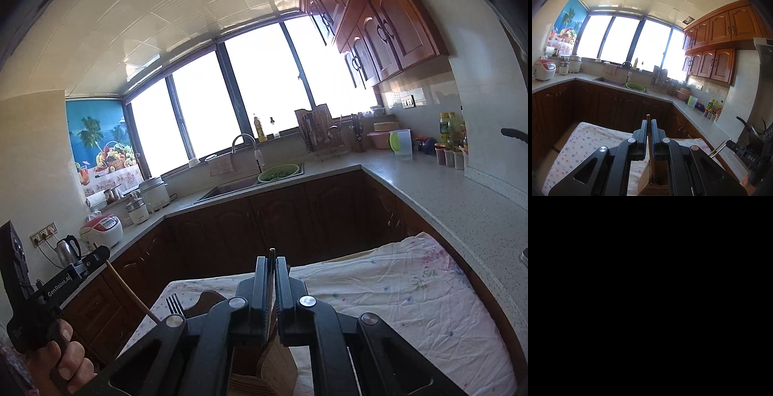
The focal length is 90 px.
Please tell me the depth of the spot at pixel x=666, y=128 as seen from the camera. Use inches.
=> 49.4 inches.
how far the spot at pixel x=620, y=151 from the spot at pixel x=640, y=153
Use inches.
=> 0.7 inches.
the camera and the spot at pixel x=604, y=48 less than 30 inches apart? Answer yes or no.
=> No.
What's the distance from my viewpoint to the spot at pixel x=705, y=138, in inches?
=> 22.2 inches.
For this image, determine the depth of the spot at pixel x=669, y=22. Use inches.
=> 60.4 inches.
